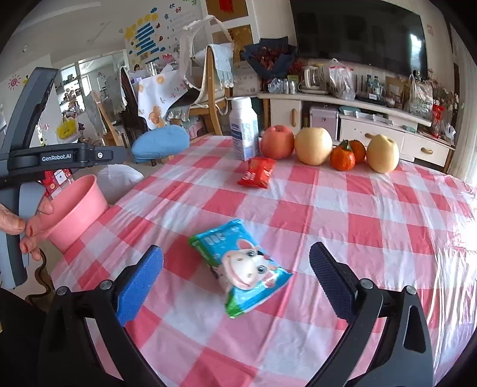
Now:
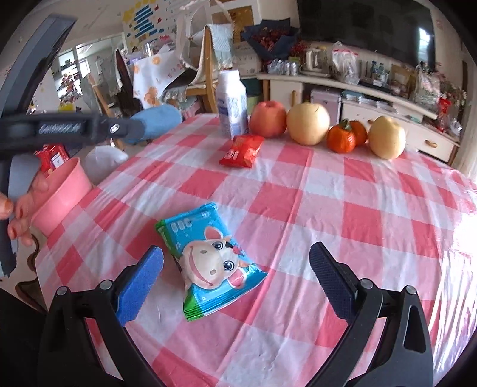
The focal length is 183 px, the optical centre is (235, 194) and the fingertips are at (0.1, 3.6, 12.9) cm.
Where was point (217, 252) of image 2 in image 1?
[251, 259]
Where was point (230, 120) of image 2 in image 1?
[244, 143]
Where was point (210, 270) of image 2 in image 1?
[247, 274]
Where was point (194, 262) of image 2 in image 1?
[233, 268]
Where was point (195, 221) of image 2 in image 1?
[227, 235]
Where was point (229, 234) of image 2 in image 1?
[257, 244]
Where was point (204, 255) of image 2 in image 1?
[241, 262]
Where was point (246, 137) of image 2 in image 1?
[260, 160]
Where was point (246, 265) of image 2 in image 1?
[275, 268]
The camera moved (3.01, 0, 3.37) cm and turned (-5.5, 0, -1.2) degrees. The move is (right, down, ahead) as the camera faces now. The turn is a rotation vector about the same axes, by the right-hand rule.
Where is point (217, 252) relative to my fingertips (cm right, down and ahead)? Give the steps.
In image 1: (251, 259)
Lens distortion: small
With the camera's turn undone = (251, 259) rotated by (5.5, 0, 1.2) degrees = (249, 240)
Shift in x = 249 - 217 = 32 px
Pixels from centre = 249 - 235 = 14 px
Depth = (focal length * move right - pixels from centre * move ahead) / shift = (183 * 3.01 - 14 * 3.37) / 32 = (550.83 - 47.18) / 32 = 503.65 / 32 = 15.7 cm
Right of the camera: about -1.6 cm
Down from the camera: about 5.2 cm
From the fingertips = (right, down, depth) - fingertips = (-1.6, 5.2, 15.7) - (0.1, 3.6, 12.9) = (-1.7, 1.6, 2.8) cm
Between the fingers? no
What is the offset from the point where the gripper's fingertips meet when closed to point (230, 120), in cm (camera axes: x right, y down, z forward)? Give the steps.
In image 1: (244, 143)
Lens distortion: small
With the camera's turn undone = (244, 143) rotated by (5.5, 0, 1.2) degrees = (246, 124)
Shift in x = 246 - 230 = 16 px
Pixels from centre = 246 - 235 = 11 px
Depth = (focal length * move right - pixels from centre * move ahead) / shift = (183 * 3.01 - 11 * 3.37) / 16 = (550.83 - 37.07) / 16 = 513.76 / 16 = 32.1 cm
Right of the camera: about -1.0 cm
Down from the camera: about -13.8 cm
From the fingertips = (right, down, depth) - fingertips = (-1.0, -13.8, 32.1) - (0.1, 3.6, 12.9) = (-1.1, -17.4, 19.2) cm
Between the fingers? no
